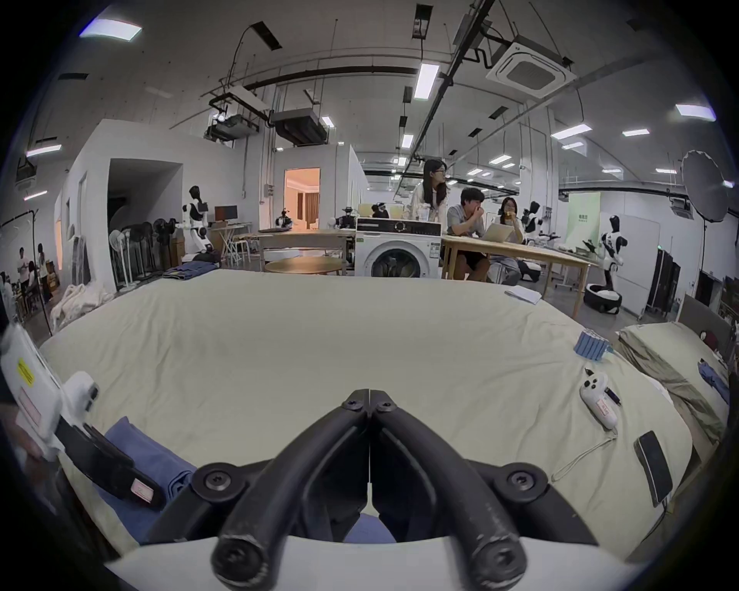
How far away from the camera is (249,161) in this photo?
4822mm

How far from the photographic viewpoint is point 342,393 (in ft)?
1.06

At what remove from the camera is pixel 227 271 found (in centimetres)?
105.2

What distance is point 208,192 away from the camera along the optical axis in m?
4.02

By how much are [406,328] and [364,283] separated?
1.399ft

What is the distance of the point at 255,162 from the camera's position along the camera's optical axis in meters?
4.84

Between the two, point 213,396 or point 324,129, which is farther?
point 324,129

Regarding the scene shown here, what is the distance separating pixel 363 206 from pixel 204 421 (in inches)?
317.16

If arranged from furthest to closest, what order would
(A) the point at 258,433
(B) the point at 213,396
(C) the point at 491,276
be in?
(C) the point at 491,276
(B) the point at 213,396
(A) the point at 258,433

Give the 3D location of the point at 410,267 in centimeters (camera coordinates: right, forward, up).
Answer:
(29.3, 155.1, 20.5)

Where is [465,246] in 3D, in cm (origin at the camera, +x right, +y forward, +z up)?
(67.3, 142.2, 34.8)

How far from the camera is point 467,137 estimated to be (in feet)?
23.23

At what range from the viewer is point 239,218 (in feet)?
17.37

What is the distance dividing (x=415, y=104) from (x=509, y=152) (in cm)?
362.2

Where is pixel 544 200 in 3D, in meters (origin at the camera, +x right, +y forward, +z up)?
(5.054, 4.577, 2.748)

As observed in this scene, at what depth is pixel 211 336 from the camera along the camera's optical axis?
17.25 inches

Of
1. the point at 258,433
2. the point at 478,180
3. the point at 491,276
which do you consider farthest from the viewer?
the point at 478,180

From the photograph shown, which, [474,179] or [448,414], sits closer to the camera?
[448,414]

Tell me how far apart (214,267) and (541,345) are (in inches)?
59.22

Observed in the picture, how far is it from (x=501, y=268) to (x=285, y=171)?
20.580ft

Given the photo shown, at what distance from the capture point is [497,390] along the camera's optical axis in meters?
0.32

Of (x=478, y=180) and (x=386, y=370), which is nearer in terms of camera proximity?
(x=386, y=370)

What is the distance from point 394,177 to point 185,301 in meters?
8.70
